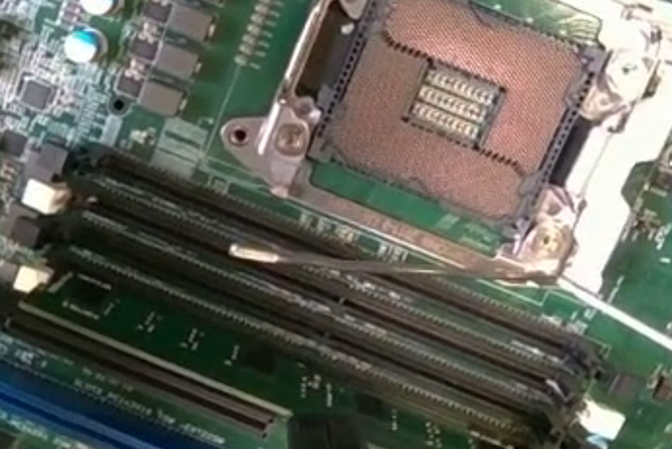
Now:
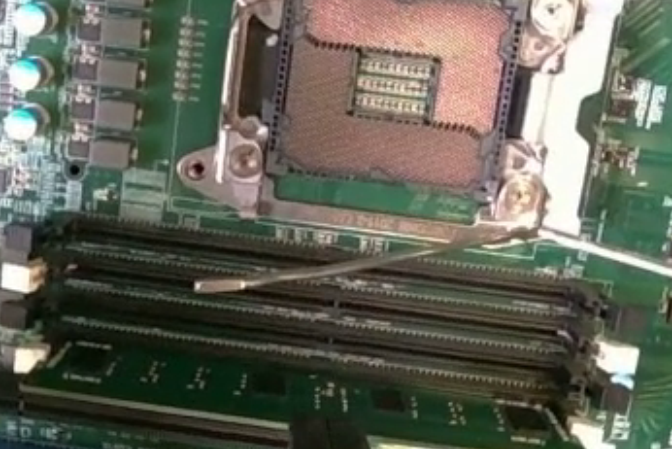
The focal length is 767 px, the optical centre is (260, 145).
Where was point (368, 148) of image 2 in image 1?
[412, 157]
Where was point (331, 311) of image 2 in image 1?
[333, 307]
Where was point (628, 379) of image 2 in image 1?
[603, 443]
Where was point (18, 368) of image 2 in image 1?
[19, 285]
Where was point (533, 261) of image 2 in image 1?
[540, 307]
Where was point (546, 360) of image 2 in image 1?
[528, 405]
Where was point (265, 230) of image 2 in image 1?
[290, 211]
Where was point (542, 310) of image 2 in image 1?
[537, 356]
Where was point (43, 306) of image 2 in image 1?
[56, 230]
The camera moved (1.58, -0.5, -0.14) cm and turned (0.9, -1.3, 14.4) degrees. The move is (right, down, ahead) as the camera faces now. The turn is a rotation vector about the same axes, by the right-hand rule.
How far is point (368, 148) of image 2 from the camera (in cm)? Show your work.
In image 1: (412, 157)
Lens distortion: small
Without the rotation = (412, 157) rotated by (-0.9, 1.3, -14.4) degrees = (430, 128)
Disparity in x = 430 - 368 = 62 px
Pixels from centre = 430 - 260 = 170 px
Depth = (focal length × move right - pixels from centre × move ahead) / disparity = (767 × 1.58 - 170 × (-0.14)) / 62 = (1211.86 - (-23.8)) / 62 = 1235.66 / 62 = 19.9 cm
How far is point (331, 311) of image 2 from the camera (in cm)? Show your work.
In image 1: (333, 307)
Lens distortion: small
Without the rotation = (333, 307) rotated by (-0.9, 1.3, -14.4) degrees = (390, 294)
Disparity in x = 390 - 331 = 59 px
Pixels from centre = 390 - 260 = 130 px
Depth = (focal length × move right - pixels from centre × move ahead) / disparity = (767 × 1.58 - 130 × (-0.14)) / 59 = (1211.86 - (-18.2)) / 59 = 1230.06 / 59 = 20.8 cm
